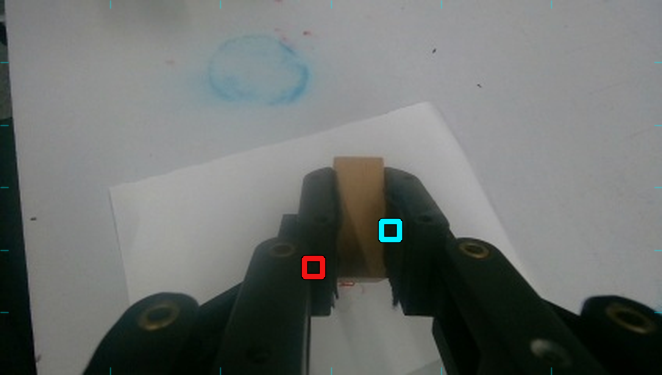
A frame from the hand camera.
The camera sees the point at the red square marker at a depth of 0.078 metres.
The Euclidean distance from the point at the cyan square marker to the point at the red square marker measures 0.024 metres.
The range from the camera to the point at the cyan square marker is 0.090 metres.
